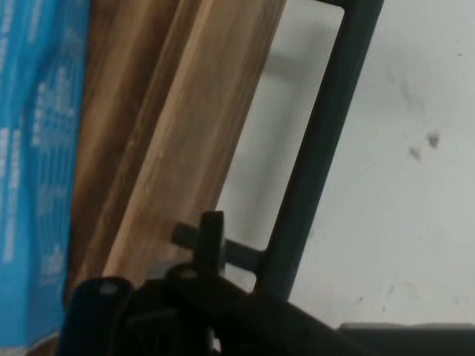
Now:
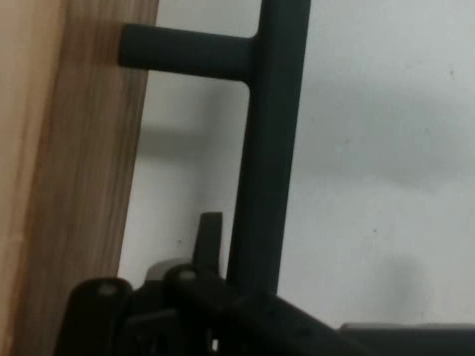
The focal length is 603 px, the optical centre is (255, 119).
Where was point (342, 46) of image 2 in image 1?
out of view
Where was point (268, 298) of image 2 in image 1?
on the gripper
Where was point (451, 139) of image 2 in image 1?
out of view
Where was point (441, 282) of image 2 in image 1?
out of view
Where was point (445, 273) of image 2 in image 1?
out of view
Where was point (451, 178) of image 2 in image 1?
out of view
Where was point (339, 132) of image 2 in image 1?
out of view
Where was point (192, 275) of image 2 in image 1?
on the gripper
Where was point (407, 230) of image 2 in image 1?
out of view
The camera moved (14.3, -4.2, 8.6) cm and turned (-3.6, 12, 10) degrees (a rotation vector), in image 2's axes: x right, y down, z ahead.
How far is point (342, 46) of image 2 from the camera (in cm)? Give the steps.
Same point in image 1: out of view, so can't triangulate
Depth ~ 25.9 cm
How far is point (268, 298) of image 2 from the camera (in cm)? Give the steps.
Same point in image 1: it moves with the camera, so can't triangulate
Depth ~ 11.1 cm
